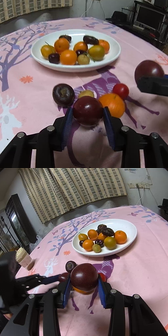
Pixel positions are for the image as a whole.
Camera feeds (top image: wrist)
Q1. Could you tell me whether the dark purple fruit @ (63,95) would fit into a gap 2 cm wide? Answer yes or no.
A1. No

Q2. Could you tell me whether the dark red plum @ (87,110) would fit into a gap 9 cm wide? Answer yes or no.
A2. Yes

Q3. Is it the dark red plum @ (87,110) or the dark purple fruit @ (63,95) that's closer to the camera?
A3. The dark red plum

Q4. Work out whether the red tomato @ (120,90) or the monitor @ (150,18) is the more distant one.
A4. The monitor

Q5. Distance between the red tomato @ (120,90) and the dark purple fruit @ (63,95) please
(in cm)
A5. 9.5 cm

